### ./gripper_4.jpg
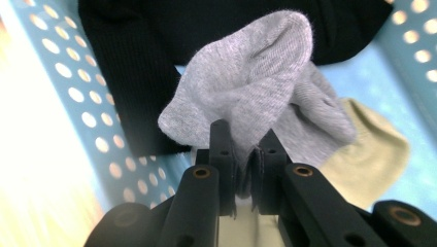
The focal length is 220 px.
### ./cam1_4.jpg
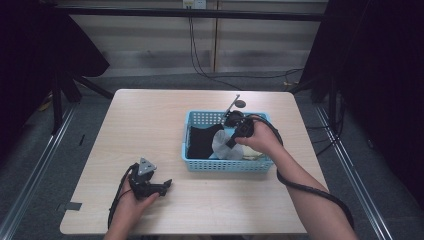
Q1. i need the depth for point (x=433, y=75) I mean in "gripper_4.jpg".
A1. about 14.7 centimetres

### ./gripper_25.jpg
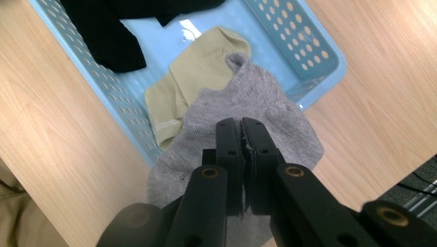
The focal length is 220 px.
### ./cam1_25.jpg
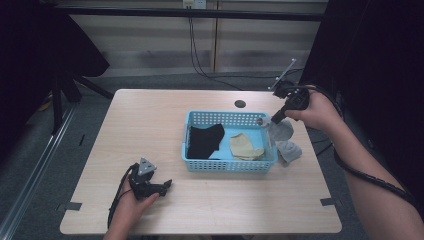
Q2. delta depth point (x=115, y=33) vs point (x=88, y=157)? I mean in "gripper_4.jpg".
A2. about 5.6 centimetres

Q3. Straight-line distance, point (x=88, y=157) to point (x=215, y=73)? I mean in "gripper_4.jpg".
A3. about 7.3 centimetres

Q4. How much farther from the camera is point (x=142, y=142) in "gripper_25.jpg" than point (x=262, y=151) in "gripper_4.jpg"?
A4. 13.7 centimetres

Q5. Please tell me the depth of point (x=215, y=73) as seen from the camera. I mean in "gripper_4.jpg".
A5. about 11.6 centimetres

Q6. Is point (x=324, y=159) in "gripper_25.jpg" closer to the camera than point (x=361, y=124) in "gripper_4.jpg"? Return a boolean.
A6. false

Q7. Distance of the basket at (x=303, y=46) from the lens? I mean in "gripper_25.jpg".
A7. about 24.7 centimetres

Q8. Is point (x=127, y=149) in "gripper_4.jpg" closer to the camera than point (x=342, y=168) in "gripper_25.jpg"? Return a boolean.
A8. true

